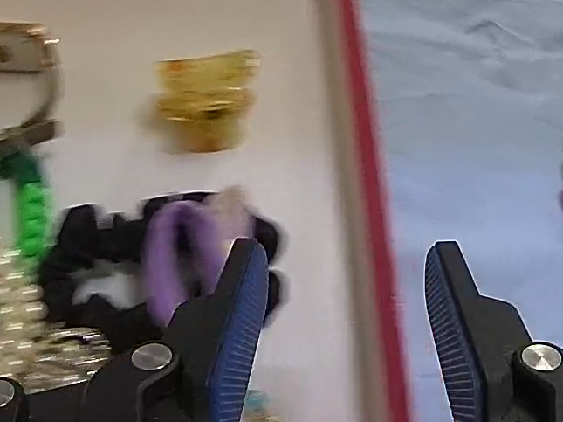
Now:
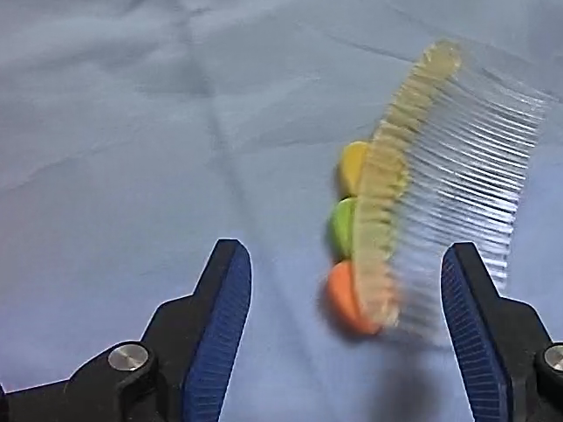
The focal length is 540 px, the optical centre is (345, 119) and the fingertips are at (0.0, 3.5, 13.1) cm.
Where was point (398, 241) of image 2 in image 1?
out of view
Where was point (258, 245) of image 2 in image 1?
[535, 163]
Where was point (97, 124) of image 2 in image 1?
[457, 83]
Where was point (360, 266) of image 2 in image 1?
out of view
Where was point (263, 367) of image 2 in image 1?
[537, 224]
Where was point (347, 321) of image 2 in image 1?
out of view
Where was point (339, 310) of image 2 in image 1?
out of view
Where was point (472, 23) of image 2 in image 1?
out of view
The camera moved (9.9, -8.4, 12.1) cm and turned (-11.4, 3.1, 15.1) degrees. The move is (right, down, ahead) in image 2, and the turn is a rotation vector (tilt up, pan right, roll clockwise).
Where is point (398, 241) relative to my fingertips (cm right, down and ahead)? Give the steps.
In image 1: out of view, so can't triangulate
Depth ≈ 14.4 cm
Right of the camera = (x - centre x) * depth / focal length = (398 - 345) * 14.4 / 540 = 1.4 cm
Down from the camera = (y - centre y) * depth / focal length = (241 - 119) * 14.4 / 540 = 3.3 cm
Offset = (right, down, depth) - fingertips = (1.4, 3.3, 14.4) - (0.0, 3.5, 13.1) = (1.4, -0.2, 1.3) cm
Between the fingers? maybe
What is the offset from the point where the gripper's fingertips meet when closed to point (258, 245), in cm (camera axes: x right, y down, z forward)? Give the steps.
In image 1: (535, 163)
Lens distortion: too large to triangulate
Depth ≈ 13.7 cm
Right of the camera = (x - centre x) * depth / focal length = (258 - 345) * 13.7 / 540 = -2.2 cm
Down from the camera = (y - centre y) * depth / focal length = (245 - 119) * 13.7 / 540 = 3.2 cm
Offset = (right, down, depth) - fingertips = (-2.2, 3.2, 13.7) - (0.0, 3.5, 13.1) = (-2.2, -0.3, 0.6) cm
Between the fingers? maybe
